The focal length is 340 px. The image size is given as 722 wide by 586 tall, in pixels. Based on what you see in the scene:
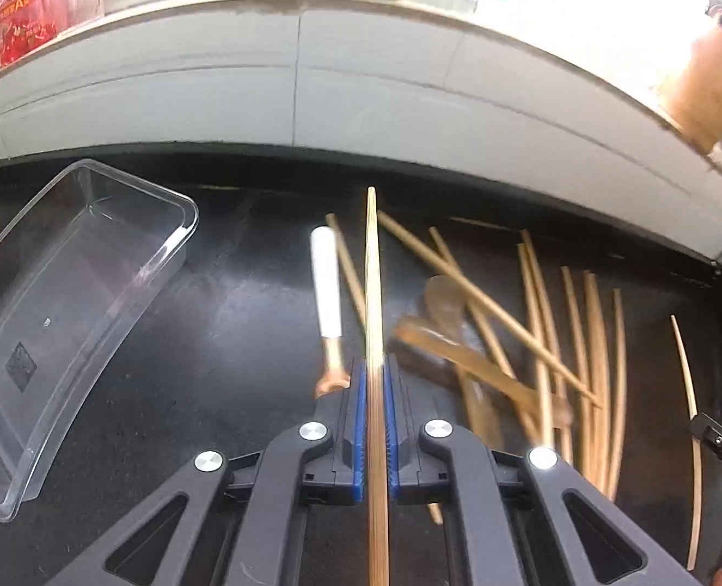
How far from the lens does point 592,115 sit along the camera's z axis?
0.200m

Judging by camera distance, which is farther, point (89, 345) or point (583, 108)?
point (583, 108)

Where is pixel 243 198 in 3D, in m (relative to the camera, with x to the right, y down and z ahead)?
(-0.104, -0.082, 0.274)

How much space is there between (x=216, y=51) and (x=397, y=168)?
17.6 centimetres

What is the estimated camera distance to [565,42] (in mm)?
183

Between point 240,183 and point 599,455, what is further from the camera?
point 240,183

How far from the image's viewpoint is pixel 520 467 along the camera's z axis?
0.213 ft

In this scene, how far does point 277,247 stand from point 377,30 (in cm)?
17.6

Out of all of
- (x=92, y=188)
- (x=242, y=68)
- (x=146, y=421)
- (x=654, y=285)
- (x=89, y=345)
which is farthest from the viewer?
(x=654, y=285)

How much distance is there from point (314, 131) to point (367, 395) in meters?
0.218

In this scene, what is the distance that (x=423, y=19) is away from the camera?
0.164 m

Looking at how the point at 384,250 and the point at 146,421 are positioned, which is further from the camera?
the point at 384,250

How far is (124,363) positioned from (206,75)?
0.718 feet

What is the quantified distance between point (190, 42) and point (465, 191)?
0.260 m

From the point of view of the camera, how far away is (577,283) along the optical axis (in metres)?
0.274

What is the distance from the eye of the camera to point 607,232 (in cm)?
28.7

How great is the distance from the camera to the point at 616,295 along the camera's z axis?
0.272 meters

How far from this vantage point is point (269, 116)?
23.5cm

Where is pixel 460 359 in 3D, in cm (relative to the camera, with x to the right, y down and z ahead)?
(6.2, 4.2, 20.0)

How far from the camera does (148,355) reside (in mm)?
184

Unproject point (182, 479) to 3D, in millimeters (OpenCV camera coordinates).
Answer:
(-40, 42, 59)

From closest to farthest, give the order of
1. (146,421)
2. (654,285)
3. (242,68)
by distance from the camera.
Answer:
(146,421) → (242,68) → (654,285)

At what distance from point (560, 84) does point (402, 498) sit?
278 mm
